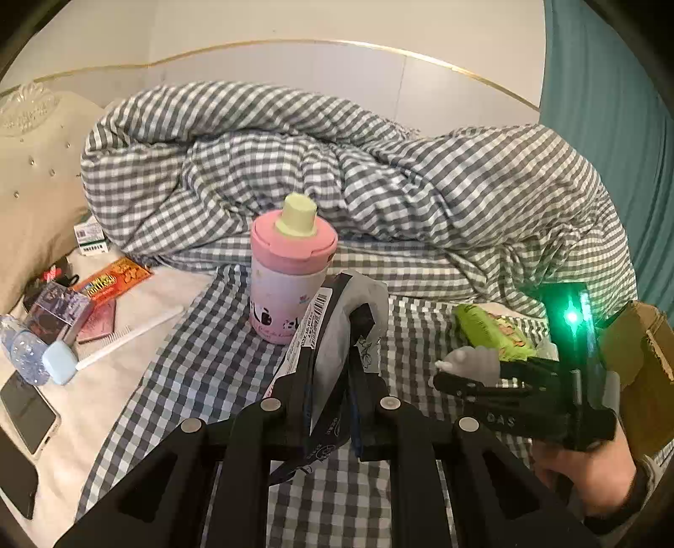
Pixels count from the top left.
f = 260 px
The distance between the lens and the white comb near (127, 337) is 9.9 inches.
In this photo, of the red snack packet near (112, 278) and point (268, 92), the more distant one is the red snack packet near (112, 278).
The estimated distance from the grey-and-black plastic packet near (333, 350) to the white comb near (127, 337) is 11.7 inches.
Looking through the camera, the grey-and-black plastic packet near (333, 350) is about 4.1 inches away.
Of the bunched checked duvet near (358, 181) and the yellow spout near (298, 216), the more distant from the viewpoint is the bunched checked duvet.
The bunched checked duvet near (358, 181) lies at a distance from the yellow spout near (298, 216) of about 4.9 inches.
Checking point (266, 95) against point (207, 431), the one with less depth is point (207, 431).
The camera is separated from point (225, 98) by 10.2 inches.
